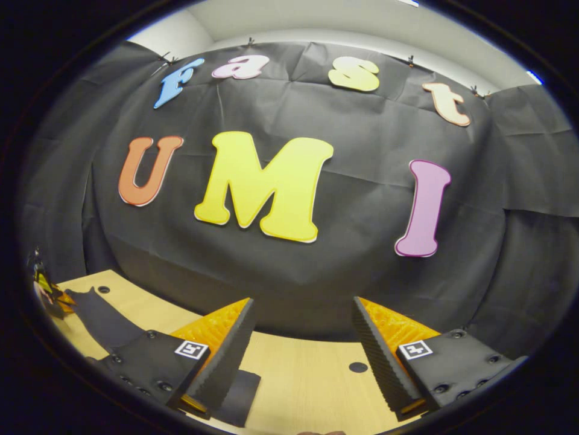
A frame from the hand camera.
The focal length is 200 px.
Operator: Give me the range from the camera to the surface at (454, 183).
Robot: Maybe 15.6 inches.
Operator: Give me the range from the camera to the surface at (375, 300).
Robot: Maybe 17.5 inches.
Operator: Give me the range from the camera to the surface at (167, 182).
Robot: Maybe 19.6 inches.
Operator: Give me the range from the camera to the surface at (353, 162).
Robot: Maybe 17.5 inches.
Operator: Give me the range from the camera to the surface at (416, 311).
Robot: Maybe 17.1 inches.
